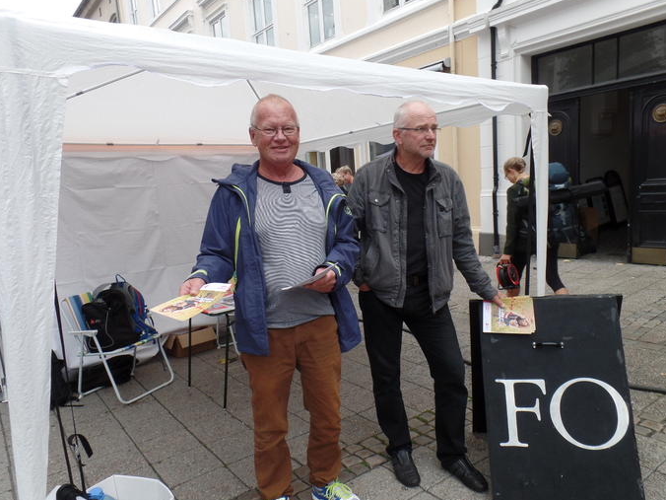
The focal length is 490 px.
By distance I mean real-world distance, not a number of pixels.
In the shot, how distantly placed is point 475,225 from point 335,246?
6930 millimetres

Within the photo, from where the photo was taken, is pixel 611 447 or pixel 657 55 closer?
pixel 611 447

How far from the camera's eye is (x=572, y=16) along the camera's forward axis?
271 inches

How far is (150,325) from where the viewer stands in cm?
412

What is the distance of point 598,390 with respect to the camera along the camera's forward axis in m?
2.19

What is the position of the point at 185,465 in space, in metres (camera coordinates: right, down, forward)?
(-0.82, 1.21, 2.73)

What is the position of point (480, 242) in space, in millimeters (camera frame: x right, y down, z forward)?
(2544, -135, 8422)

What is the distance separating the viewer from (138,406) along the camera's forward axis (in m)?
3.56

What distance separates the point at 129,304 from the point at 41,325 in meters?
2.25

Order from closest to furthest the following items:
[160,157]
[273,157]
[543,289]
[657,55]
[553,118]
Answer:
[273,157]
[543,289]
[160,157]
[657,55]
[553,118]

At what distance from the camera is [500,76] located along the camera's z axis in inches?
311

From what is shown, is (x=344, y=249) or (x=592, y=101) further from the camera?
(x=592, y=101)

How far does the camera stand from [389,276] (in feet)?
7.50

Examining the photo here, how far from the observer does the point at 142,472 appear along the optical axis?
270cm

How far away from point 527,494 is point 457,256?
112 cm

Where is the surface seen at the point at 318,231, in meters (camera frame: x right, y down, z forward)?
(-0.06, -0.08, 2.08)

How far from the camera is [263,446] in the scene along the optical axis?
6.79 feet

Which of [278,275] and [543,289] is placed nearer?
[278,275]

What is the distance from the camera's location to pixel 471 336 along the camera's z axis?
8.39 feet

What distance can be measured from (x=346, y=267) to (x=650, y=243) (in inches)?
247

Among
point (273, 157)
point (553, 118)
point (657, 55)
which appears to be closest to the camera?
point (273, 157)

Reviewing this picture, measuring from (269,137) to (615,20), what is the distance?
6.53 metres

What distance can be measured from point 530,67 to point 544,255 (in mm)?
5451
